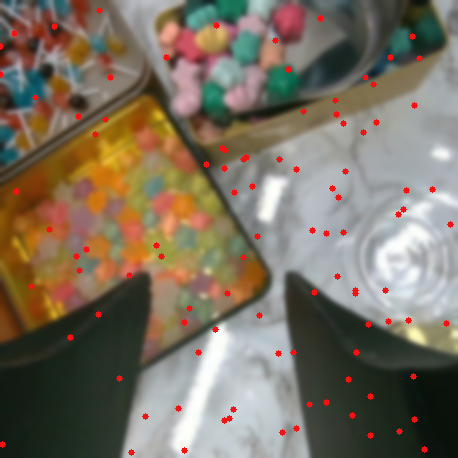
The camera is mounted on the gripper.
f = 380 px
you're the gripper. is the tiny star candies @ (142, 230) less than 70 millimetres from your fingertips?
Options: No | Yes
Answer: No
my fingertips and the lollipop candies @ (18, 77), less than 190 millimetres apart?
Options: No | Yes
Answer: No
